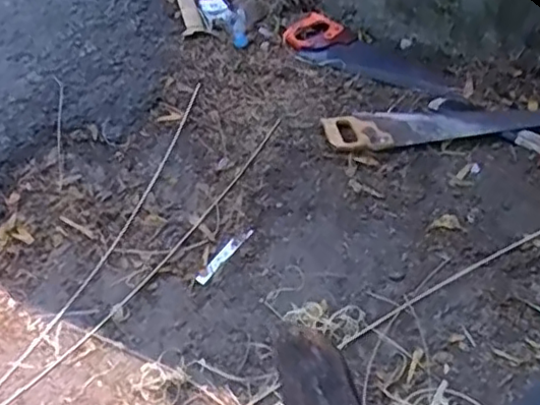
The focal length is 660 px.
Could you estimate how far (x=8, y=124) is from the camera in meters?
1.439

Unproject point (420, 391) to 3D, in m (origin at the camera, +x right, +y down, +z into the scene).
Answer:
(0.227, 0.284, 1.004)

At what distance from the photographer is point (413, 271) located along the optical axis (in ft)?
3.902

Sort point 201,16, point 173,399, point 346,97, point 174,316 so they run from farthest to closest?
1. point 201,16
2. point 346,97
3. point 174,316
4. point 173,399

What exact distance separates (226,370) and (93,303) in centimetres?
28.8

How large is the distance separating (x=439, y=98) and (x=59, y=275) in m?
0.899

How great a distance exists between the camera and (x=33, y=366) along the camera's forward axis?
3.525ft

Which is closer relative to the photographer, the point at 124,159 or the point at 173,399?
the point at 173,399

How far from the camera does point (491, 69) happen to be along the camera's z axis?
1.522 metres

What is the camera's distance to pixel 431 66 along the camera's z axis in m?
1.626

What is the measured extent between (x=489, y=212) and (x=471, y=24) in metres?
0.552

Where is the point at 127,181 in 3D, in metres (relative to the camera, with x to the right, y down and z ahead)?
(-0.295, -0.043, 1.371)

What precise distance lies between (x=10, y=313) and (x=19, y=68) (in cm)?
68.8

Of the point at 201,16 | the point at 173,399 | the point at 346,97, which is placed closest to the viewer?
the point at 173,399

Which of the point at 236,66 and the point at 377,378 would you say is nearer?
the point at 377,378

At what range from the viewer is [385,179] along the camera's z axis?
1.357 meters

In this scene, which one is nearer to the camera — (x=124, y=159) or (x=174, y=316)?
(x=174, y=316)

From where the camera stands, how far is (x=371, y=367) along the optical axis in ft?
3.391

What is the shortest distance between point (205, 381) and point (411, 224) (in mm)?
499

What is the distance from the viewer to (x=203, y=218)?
1.306 meters

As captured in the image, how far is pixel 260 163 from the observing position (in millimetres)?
1413

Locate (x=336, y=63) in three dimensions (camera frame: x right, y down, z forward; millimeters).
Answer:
(162, -341, 1635)

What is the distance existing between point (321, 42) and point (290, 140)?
0.372 metres
